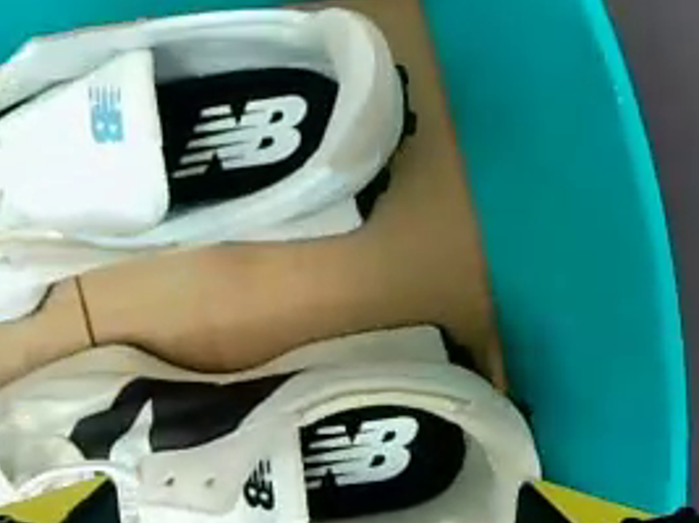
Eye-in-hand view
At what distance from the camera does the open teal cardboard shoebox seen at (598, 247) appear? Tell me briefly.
Around 7.3in.
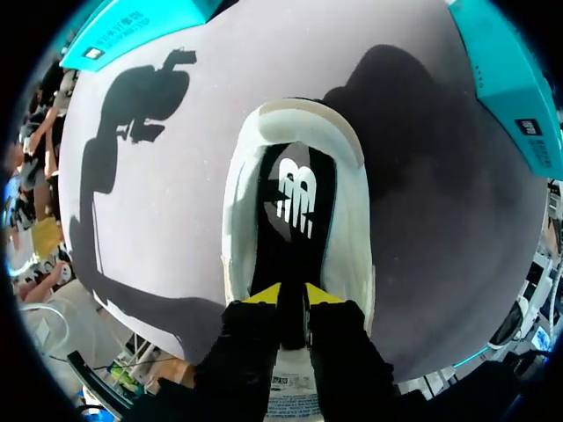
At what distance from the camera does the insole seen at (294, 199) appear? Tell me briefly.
Around 6.5in.
